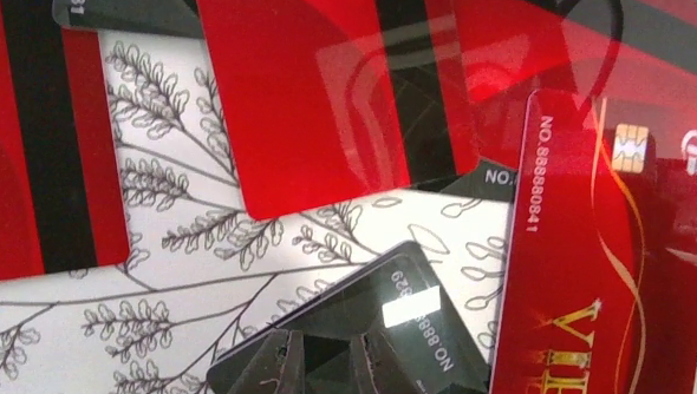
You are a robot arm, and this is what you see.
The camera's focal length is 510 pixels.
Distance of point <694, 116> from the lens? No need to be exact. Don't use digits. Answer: Thirteen centimetres.
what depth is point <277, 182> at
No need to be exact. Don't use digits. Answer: Eleven centimetres.
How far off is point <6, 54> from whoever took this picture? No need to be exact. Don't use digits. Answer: Ten centimetres.
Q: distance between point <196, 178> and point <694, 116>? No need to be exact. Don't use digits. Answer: Twelve centimetres.
